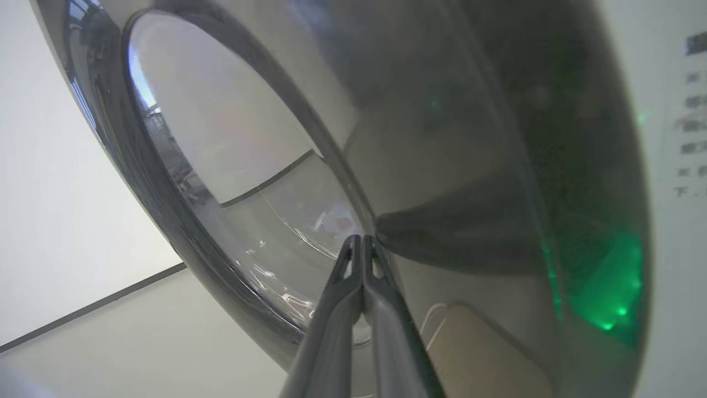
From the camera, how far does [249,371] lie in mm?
619
